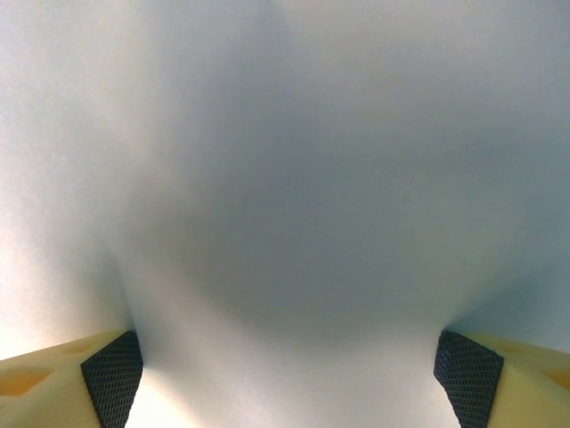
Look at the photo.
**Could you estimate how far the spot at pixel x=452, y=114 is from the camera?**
68 millimetres

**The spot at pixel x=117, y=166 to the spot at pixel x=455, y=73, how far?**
70 millimetres

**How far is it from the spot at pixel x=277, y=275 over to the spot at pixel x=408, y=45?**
55 millimetres

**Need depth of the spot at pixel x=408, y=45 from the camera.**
64 millimetres

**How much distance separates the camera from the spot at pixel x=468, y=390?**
81 millimetres

